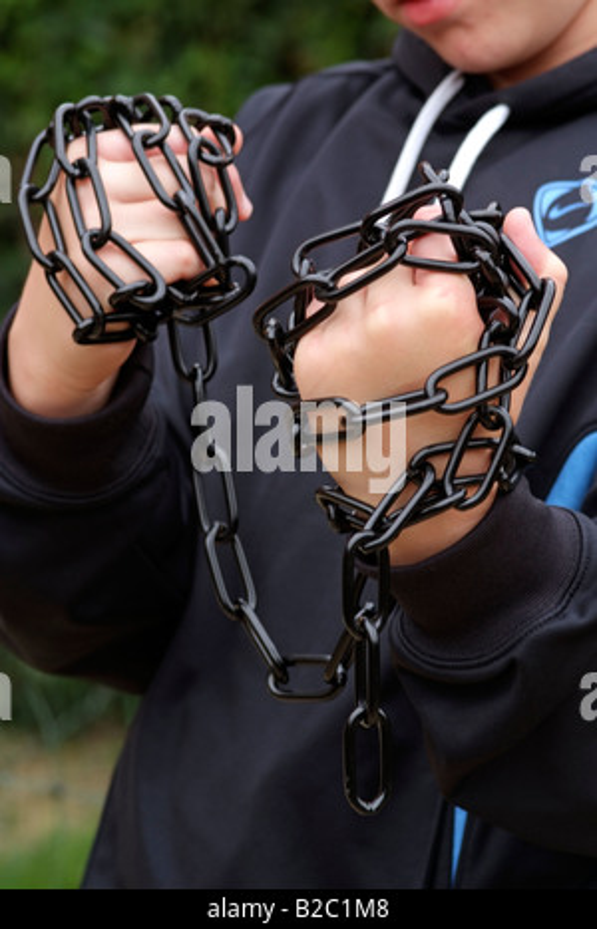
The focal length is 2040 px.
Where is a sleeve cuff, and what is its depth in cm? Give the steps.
Pixel: (488, 585)
Edge pixels: (397, 655), (576, 518)
Apparent size = sqrt((576 - 397)**2 + (655 - 518)**2) = 225 px
Physical size ~ 8.8 cm
Distance = focal length * physical size / apparent size = 2040 * 8.8 / 225 = 79.8 cm
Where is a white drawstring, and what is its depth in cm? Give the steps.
Pixel: (420, 134)
Edge pixels: (385, 201), (454, 72)
Apparent size = sqrt((454 - 385)**2 + (201 - 72)**2) = 146 px
Physical size ~ 7.3 cm
Distance = focal length * physical size / apparent size = 2040 * 7.3 / 146 = 102.0 cm
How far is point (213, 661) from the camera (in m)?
1.022
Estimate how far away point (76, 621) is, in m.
1.028
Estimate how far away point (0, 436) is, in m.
0.965
